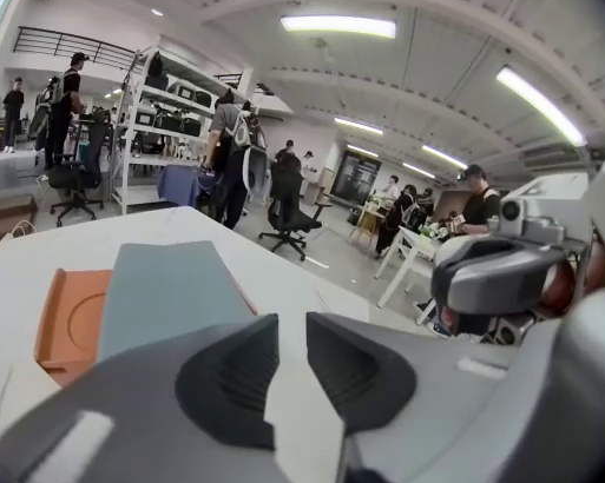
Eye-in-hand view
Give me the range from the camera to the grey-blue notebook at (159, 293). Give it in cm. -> 16.6 centimetres
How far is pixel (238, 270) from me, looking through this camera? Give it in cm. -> 39.9 centimetres
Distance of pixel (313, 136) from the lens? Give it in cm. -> 474.9 centimetres
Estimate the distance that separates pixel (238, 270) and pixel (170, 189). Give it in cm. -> 181.6 centimetres
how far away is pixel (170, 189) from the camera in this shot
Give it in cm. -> 155.1 centimetres
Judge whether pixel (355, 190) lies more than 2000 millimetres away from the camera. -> Yep
